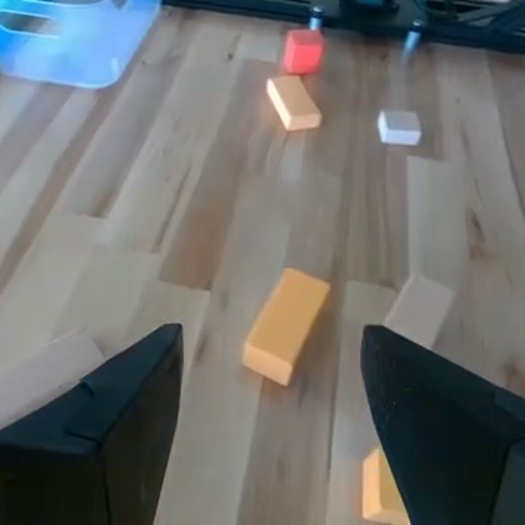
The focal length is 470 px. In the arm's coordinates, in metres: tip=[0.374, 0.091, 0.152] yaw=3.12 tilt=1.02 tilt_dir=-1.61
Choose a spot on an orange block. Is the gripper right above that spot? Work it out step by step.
Orange block: at (288, 321)
Where the gripper would land: (251, 507)
Error right in the picture ≈ 0.021 m
Error up in the picture ≈ 0.092 m
Picture right, in the arm's axes = (cos(yaw), sin(yaw)) = (cos(3.12), sin(3.12)) = (-1.000, 0.022)
Picture up, in the arm's axes = (-sin(yaw), cos(yaw)) = (-0.022, -1.000)
Move = error right × picture right + error up × picture up = 0.021 × (-1.000, 0.022) + 0.092 × (-0.022, -1.000) = (-0.023, -0.092) m
Target = tip + move = (0.374, 0.091) + (-0.023, -0.092) = (0.351, -0.001) m
Distance to move = √((-0.023)² + (-0.092)²) = 0.095 m
Lined up (within 0.02 m)? 0.095 ≥ 0.02, so no
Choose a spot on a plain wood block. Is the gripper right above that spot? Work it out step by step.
Plain wood block: at (417, 309)
Where the gripper would land: (251, 507)
Error right in the picture ≈ 0.100 m
Error up in the picture ≈ 0.102 m
Picture right, in the arm's axes = (cos(yaw), sin(yaw)) = (cos(3.12), sin(3.12)) = (-1.000, 0.022)
Picture up, in the arm's axes = (-sin(yaw), cos(yaw)) = (-0.022, -1.000)
Move = error right × picture right + error up × picture up = 0.100 × (-1.000, 0.022) + 0.102 × (-0.022, -1.000) = (-0.102, -0.100) m
Target = tip + move = (0.374, 0.091) + (-0.102, -0.100) = (0.272, -0.009) m
Distance to move = √((-0.102)² + (-0.100)²) = 0.143 m
Lined up (within 0.02 m)? 0.143 ≥ 0.02, so no
